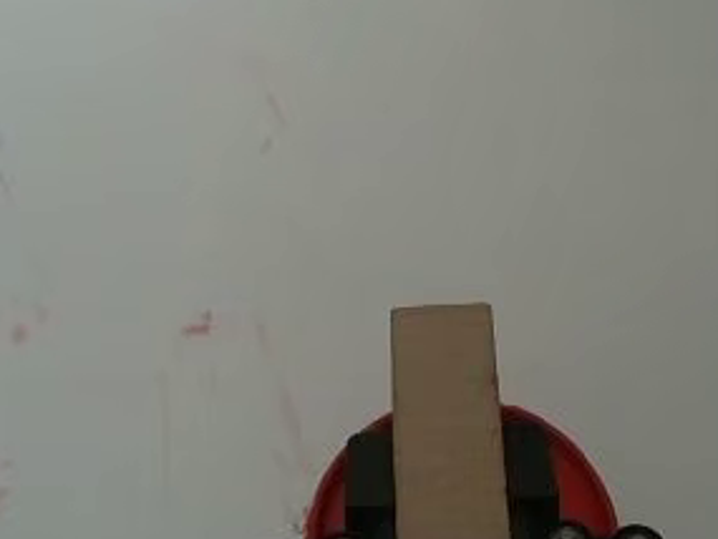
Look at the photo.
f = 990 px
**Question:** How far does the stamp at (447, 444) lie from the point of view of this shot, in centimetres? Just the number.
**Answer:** 16.1

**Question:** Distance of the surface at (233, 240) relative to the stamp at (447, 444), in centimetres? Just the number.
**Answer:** 12.6

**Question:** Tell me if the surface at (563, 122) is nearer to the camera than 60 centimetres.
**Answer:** yes

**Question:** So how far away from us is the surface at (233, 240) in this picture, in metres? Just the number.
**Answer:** 0.272

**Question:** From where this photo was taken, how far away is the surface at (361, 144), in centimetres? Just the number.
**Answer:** 29.0

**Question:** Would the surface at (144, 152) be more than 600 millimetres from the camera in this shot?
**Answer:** no

